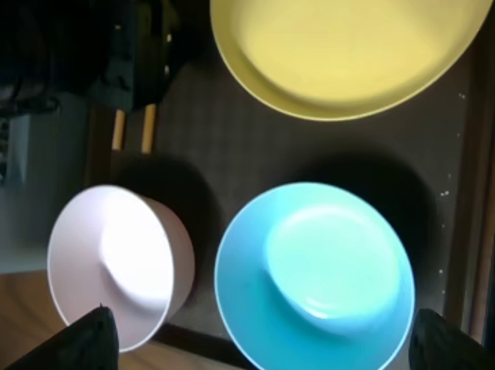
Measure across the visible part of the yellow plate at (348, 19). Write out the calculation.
Physical size ≈ 17.1 cm
Opposite edges: (214, 32), (476, 32)
Size in pixels = 476 - 214 = 262 px
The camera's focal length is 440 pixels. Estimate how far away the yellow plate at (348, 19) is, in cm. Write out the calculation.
Depth = focal length · physical size / size in pixels = 440 · 17.1 / 262 = 28.7 cm
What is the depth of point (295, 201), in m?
0.282
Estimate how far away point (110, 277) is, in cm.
36.8
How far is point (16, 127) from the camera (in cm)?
33.8
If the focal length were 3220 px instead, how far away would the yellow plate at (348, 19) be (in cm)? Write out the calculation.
Depth = focal length · physical size / size in pixels = 3220 · 17.1 / 262 = 210.2 cm
